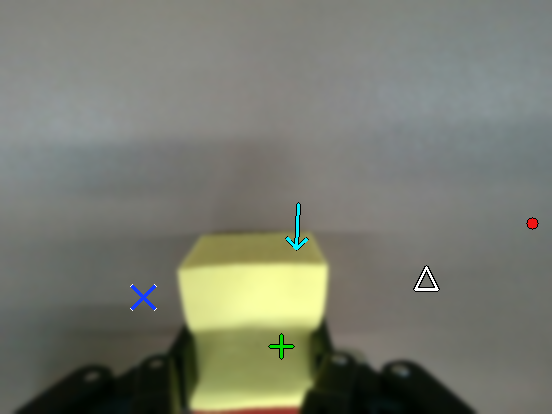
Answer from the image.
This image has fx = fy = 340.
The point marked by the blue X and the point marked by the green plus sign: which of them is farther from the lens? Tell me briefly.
the point marked by the blue X

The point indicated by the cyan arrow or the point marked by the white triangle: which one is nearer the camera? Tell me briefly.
the point indicated by the cyan arrow

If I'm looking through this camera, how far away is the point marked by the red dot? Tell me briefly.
Estimated at 184 millimetres.

